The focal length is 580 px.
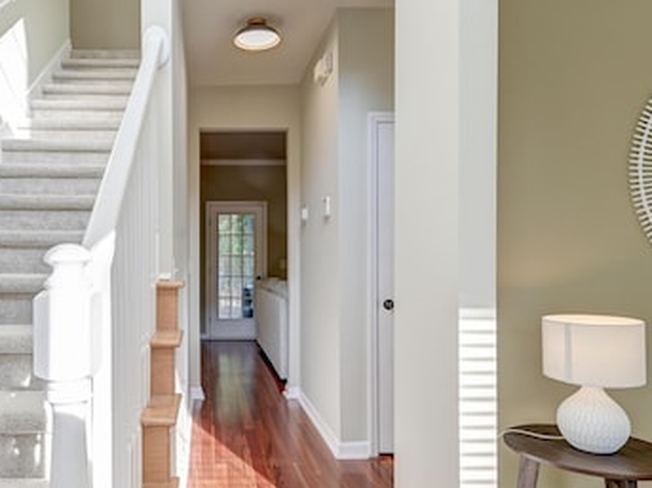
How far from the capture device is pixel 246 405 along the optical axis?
455 cm

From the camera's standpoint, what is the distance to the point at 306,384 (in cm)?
450

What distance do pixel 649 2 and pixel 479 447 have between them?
6.22 ft

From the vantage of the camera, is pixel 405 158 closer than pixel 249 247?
Yes

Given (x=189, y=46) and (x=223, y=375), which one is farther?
(x=223, y=375)

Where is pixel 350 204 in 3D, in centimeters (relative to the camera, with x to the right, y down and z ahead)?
(13, -24, 359)

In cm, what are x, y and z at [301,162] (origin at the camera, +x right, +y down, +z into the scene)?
(-23, -66, 483)

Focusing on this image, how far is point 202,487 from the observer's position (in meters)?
2.85

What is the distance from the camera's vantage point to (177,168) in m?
2.76

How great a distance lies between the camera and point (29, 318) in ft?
6.57

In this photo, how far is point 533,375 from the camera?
250cm

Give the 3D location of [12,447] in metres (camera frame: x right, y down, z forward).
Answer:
(-0.89, 0.58, 1.52)

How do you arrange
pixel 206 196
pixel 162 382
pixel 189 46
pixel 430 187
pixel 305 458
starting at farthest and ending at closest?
pixel 206 196, pixel 189 46, pixel 305 458, pixel 430 187, pixel 162 382

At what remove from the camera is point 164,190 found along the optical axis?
226 centimetres

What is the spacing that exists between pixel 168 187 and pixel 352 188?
4.99 feet

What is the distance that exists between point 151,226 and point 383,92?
2156mm

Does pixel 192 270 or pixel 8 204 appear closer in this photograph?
pixel 8 204

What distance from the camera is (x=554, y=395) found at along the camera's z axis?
8.25 feet

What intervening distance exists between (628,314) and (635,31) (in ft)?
3.68

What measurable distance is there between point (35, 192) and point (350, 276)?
6.08ft

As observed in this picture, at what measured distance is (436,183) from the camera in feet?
6.88

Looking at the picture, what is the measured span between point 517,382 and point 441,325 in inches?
25.5

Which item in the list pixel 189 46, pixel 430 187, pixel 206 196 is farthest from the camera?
pixel 206 196
